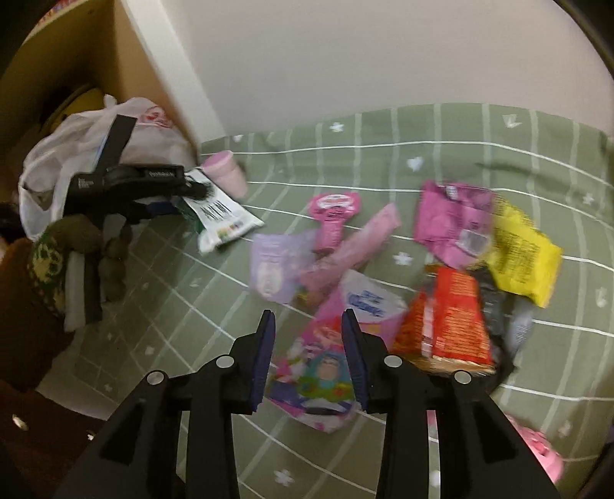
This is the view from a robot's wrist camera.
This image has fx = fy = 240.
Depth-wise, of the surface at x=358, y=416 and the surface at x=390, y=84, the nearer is the surface at x=358, y=416.
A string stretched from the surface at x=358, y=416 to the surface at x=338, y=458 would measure 3.4 cm.
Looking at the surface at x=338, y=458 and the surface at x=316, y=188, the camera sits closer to the surface at x=338, y=458.
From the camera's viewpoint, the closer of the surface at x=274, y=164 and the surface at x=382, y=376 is the surface at x=382, y=376.
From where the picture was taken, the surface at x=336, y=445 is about 12.2 cm away.
